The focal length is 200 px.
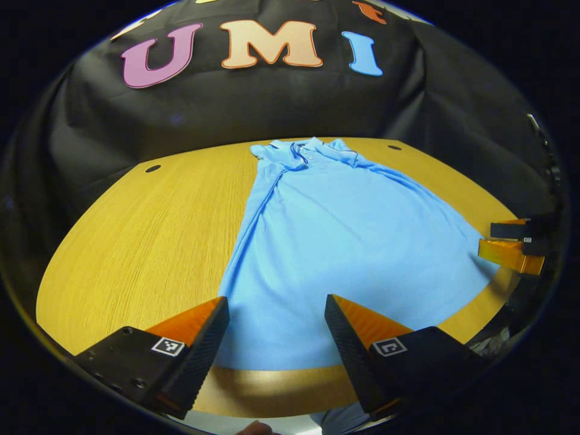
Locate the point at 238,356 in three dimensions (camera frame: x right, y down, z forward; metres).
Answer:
(-0.040, 0.128, 0.115)

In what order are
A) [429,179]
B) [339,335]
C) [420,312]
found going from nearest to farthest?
[339,335], [420,312], [429,179]

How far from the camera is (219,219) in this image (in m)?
0.257

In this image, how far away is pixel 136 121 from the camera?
0.427m

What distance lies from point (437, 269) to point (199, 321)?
0.252m

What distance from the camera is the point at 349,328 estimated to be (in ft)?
0.309

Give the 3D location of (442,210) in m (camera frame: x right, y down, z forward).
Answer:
(0.269, -0.015, 0.262)

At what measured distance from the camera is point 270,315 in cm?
15.1

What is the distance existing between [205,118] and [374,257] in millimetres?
643

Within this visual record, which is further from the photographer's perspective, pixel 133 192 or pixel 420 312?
pixel 133 192

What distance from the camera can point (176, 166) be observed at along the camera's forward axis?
17.84 inches

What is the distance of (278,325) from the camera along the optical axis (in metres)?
0.142

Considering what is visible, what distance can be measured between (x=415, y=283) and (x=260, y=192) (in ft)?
0.858

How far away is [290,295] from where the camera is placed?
16.8cm

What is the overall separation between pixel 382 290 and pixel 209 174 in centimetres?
39.6

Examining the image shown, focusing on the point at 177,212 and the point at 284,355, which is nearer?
the point at 284,355

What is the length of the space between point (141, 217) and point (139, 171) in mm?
341

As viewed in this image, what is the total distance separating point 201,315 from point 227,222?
164 mm

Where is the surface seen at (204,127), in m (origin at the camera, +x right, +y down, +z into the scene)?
(-0.282, -0.345, 0.539)

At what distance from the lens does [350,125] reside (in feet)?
2.081

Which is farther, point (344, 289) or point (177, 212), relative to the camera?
point (177, 212)

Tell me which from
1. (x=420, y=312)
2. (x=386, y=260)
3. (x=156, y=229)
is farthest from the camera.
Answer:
(x=156, y=229)

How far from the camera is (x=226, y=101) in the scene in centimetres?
49.4
